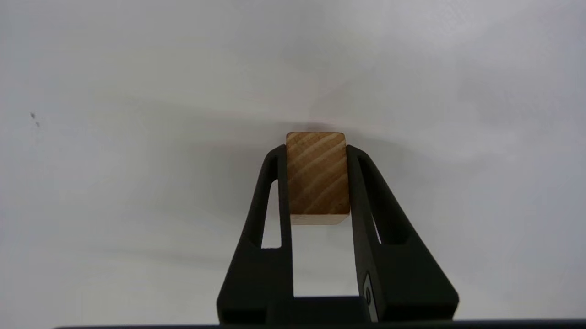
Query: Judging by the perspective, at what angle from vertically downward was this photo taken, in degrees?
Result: ~27°.
